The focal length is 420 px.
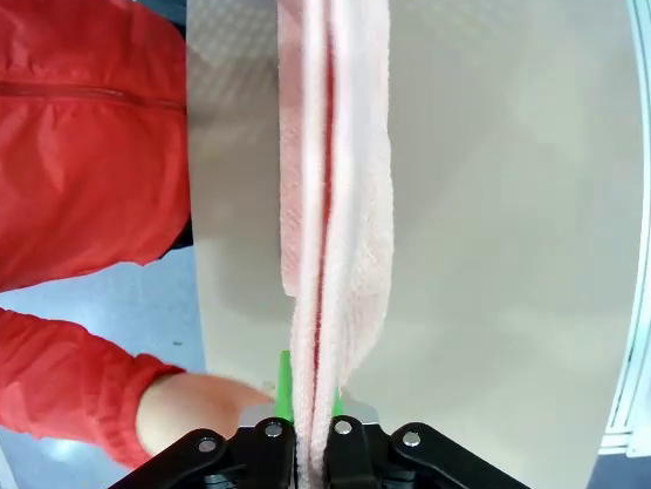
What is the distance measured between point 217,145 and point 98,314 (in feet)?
5.300

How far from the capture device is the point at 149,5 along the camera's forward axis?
3.549 feet

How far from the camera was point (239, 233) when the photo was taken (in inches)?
22.17

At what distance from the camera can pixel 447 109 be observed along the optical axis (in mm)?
470

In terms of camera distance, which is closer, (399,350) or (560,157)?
(560,157)

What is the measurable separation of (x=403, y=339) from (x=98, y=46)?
50.3cm

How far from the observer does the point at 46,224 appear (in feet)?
1.176

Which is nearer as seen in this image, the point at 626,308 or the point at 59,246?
the point at 59,246

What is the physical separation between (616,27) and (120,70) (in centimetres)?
59.6

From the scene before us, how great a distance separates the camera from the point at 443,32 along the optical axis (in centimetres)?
45.5

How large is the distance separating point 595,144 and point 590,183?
4.7 cm

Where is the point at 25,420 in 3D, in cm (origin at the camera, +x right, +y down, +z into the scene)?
(-27.9, 16.1, 30.1)

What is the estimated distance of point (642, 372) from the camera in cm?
57.3

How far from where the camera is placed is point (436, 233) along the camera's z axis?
49.8 centimetres

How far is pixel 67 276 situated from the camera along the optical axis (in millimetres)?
456

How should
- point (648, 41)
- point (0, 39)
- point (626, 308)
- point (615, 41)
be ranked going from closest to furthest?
point (0, 39)
point (615, 41)
point (626, 308)
point (648, 41)

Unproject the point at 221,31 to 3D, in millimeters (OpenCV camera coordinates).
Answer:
(-140, -295, 524)

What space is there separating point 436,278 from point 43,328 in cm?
44.0

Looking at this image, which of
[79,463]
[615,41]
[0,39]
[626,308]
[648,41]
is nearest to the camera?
[0,39]

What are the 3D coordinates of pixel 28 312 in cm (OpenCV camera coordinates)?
(-166.2, 36.6, 195.6)

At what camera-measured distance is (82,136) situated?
1.214 feet

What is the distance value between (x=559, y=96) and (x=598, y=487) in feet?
5.809

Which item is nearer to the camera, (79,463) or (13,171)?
(13,171)
